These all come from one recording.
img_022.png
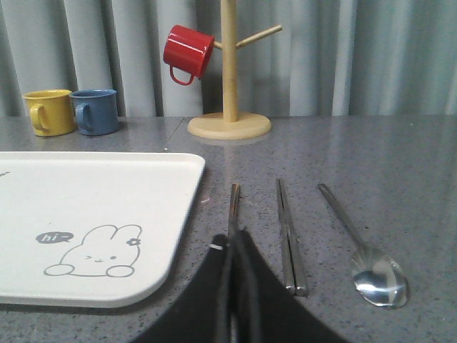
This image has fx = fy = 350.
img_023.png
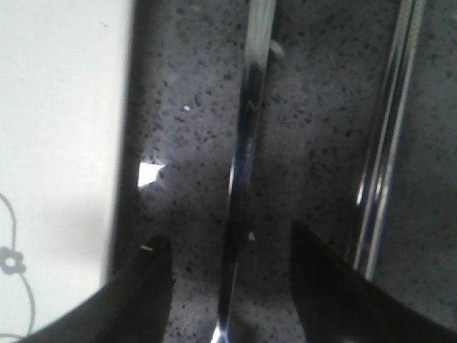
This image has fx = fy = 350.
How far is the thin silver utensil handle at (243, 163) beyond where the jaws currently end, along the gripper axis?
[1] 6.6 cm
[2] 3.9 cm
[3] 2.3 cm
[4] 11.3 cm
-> 3
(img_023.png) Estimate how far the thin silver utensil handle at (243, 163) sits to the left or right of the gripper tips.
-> right 0.3 cm
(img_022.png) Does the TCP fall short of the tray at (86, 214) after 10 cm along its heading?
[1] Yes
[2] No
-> 1
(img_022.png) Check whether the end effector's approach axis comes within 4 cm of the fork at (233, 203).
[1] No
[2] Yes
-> 1
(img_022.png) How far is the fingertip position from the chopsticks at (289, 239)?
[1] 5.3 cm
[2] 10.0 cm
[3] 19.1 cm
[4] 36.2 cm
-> 3
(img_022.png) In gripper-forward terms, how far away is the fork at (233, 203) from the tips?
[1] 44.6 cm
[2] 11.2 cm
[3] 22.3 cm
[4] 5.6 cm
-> 3
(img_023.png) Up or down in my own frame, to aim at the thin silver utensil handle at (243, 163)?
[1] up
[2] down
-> 1
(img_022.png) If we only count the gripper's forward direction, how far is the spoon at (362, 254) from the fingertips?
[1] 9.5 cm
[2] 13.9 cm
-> 2
